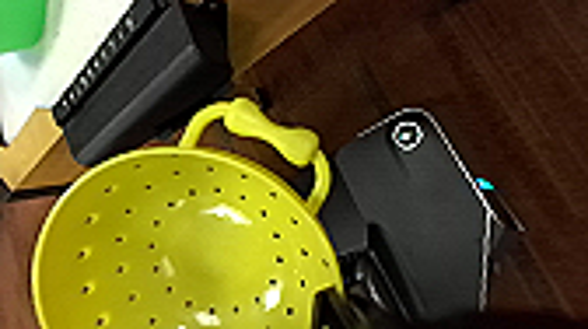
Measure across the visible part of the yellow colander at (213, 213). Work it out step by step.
Actual size ≈ 14.1 cm
Endpoints: (50, 213), (316, 213)
Size in the image = 316 - 50 = 266 px
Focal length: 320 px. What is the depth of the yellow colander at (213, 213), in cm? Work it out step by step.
Distance = focal length * actual size / size in the image = 320 * 14.1 / 266 = 17.0 cm
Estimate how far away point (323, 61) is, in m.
1.01
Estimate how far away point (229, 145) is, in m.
1.28
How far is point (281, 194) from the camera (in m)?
0.16
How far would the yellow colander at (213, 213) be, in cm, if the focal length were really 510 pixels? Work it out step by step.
Distance = focal length * actual size / size in the image = 510 * 14.1 / 266 = 27.0 cm
